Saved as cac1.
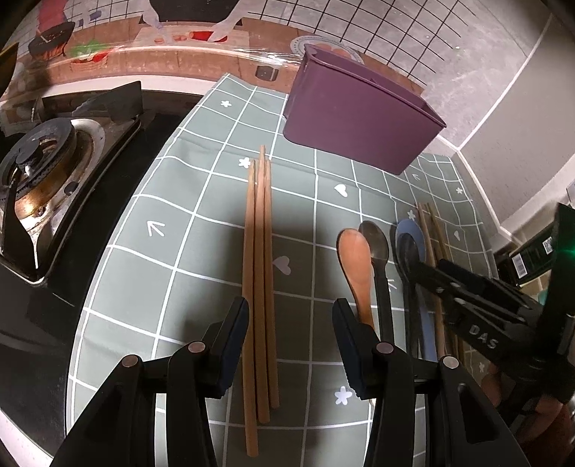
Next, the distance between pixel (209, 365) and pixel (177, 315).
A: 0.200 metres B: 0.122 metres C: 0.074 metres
C: 0.074 metres
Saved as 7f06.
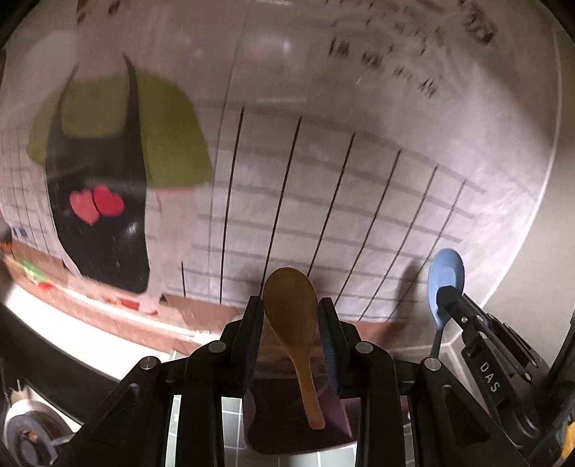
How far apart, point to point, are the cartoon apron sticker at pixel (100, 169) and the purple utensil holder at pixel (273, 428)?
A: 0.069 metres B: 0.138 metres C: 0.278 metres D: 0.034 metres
C: 0.278 metres
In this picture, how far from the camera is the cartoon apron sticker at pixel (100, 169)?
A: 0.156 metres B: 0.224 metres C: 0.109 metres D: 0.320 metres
A: 0.156 metres
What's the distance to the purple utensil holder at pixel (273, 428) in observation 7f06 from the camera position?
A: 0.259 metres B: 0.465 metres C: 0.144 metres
C: 0.144 metres
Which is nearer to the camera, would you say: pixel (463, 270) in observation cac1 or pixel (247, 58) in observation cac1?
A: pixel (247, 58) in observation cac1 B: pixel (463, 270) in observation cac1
B: pixel (463, 270) in observation cac1
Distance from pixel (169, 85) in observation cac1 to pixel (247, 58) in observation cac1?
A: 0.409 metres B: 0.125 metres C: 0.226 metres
B: 0.125 metres
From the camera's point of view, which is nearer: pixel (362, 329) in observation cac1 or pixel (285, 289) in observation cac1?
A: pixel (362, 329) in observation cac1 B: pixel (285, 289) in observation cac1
A: pixel (362, 329) in observation cac1
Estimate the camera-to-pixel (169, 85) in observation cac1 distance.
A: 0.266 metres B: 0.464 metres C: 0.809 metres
A: 0.266 metres
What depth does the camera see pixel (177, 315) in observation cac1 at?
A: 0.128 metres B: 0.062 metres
A: 0.128 metres
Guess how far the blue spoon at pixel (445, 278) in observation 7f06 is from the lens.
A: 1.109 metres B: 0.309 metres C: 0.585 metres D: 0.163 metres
D: 0.163 metres
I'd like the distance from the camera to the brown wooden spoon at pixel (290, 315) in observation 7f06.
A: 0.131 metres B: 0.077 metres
A: 0.131 metres
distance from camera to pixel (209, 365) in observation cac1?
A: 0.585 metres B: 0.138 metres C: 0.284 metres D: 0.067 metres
D: 0.067 metres
